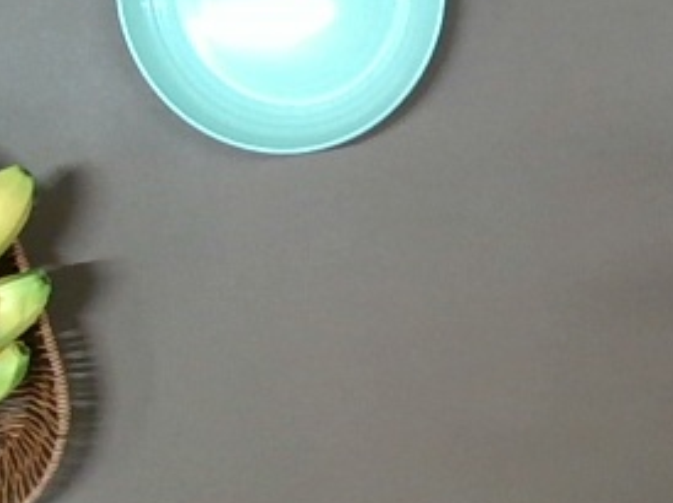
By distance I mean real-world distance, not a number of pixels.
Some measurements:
Distance (the spot at 482,403, the spot at 268,293) = 15.7 centimetres
camera depth of the spot at 482,403 = 62.2 centimetres
the spot at 268,293 camera range = 63.0 centimetres
dist the spot at 477,50 to the spot at 121,18 = 21.5 centimetres
depth of the spot at 87,45 = 61.9 centimetres
camera range to the spot at 477,50 = 58.1 centimetres
